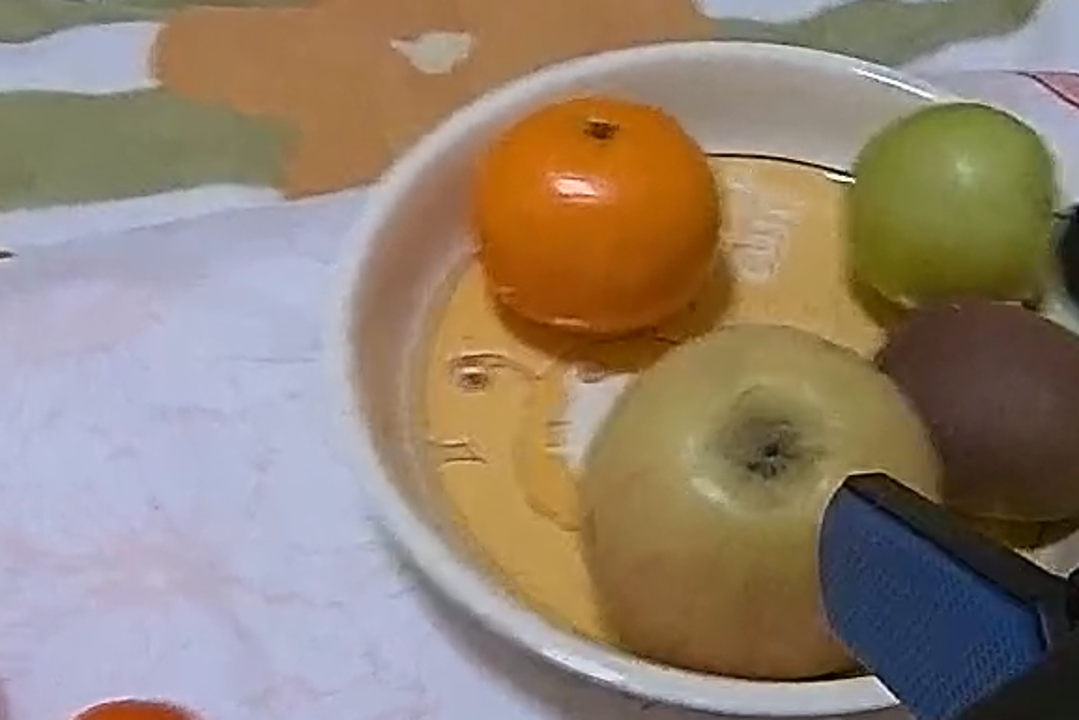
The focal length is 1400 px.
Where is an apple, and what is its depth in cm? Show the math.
Location: (709, 477)
Endpoints: (664, 660), (830, 342)
Size in the image = sqrt((830 - 664)^2 + (660 - 342)^2) = 359 px
True size ≈ 6.9 cm
Depth = focal length * true size / size in the image = 1400 * 6.9 / 359 = 26.9 cm
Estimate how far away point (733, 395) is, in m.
0.25
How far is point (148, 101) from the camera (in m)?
0.70
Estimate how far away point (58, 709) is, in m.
0.28
